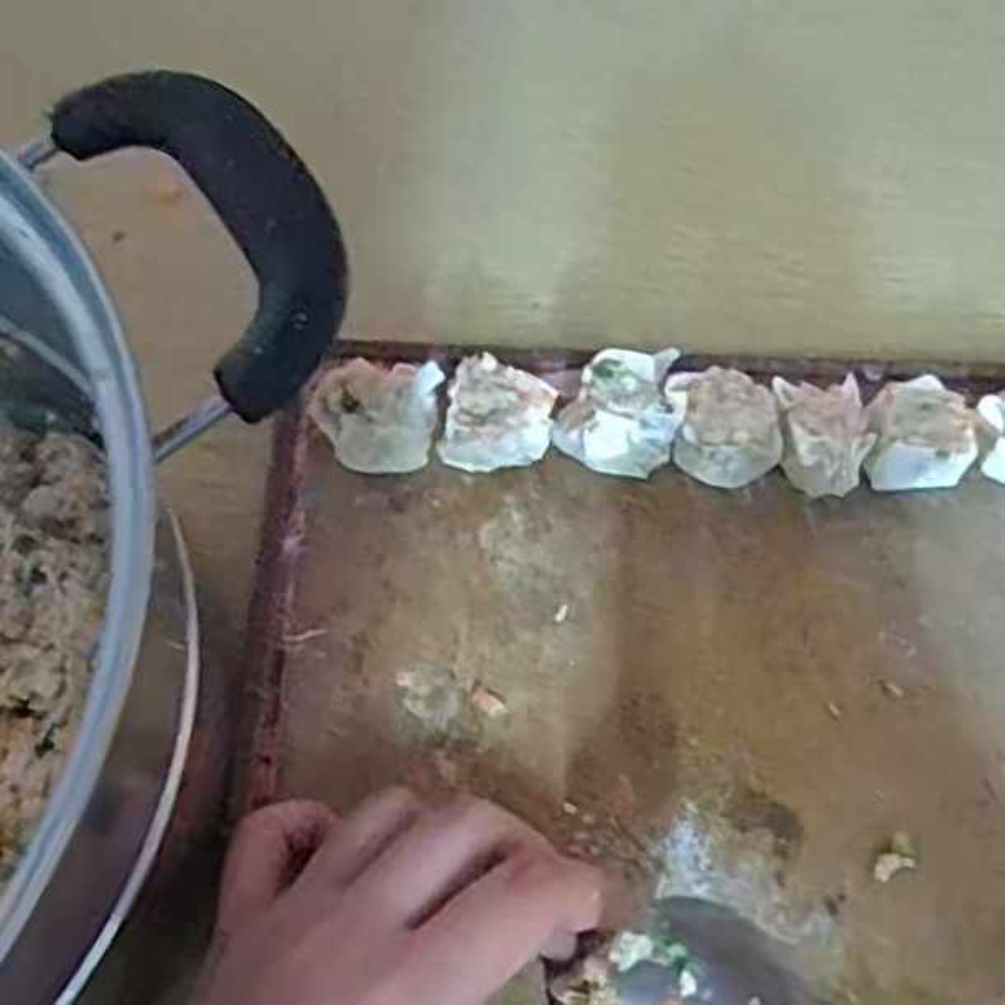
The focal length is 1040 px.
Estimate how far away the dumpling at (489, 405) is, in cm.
33.1
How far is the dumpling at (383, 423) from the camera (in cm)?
32.8
